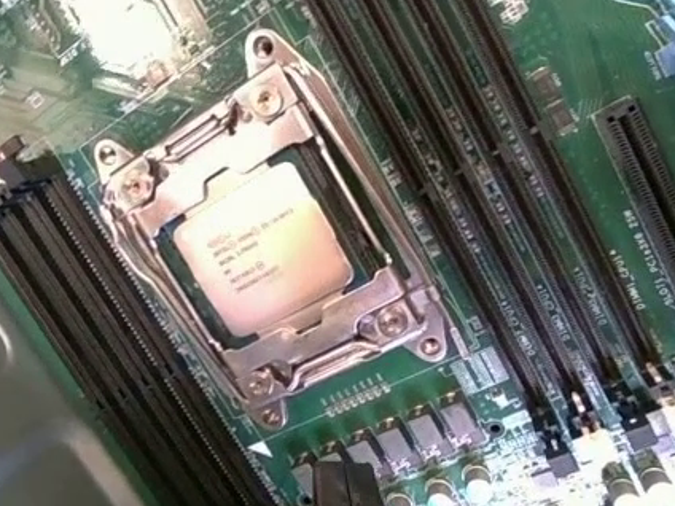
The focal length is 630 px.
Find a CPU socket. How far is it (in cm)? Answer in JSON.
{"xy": [258, 221], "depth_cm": 17.5}
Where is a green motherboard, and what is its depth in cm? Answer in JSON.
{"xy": [102, 31], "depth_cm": 17.6}
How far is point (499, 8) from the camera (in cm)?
15.2
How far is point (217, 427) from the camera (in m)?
0.206
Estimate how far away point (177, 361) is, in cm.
20.2
